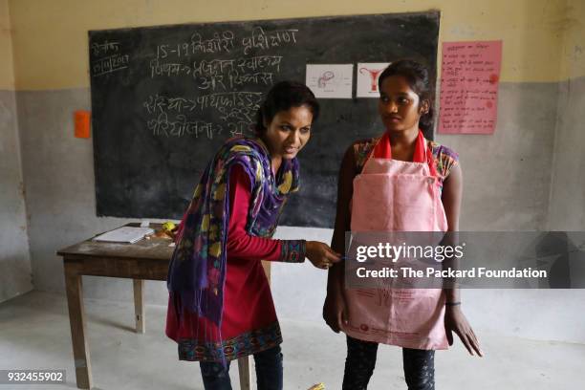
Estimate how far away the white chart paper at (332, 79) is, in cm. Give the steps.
Edge pixels: (305, 81), (353, 81)
Actual span ≈ 30.9 cm
Span in the image = 353 − 305 = 48 px
Focal length ≈ 420 px
Depth = focal length × actual span / span in the image = 420 × 30.9 / 48 = 270.4 cm
